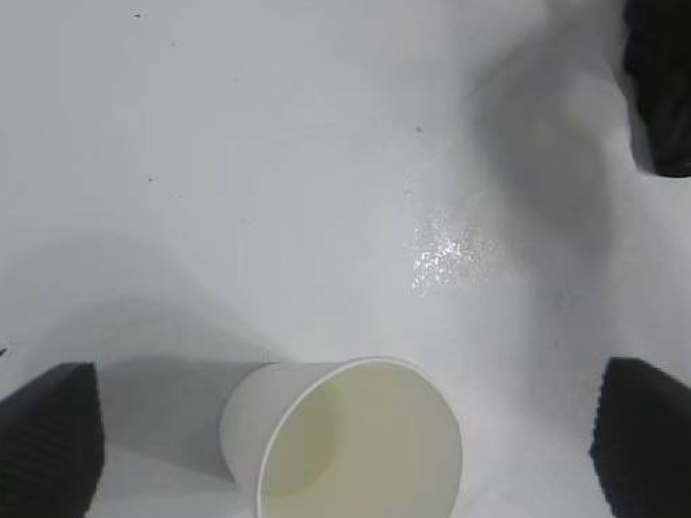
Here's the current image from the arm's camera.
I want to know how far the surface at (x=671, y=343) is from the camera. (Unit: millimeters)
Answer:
371 mm
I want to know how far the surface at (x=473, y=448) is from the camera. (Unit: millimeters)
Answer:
320 mm
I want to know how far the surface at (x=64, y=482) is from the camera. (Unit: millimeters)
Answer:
110 mm
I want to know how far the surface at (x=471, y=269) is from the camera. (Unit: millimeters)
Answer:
322 mm
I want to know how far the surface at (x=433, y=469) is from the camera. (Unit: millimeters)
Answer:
240 mm
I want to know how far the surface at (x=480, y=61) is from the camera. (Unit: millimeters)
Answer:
329 mm
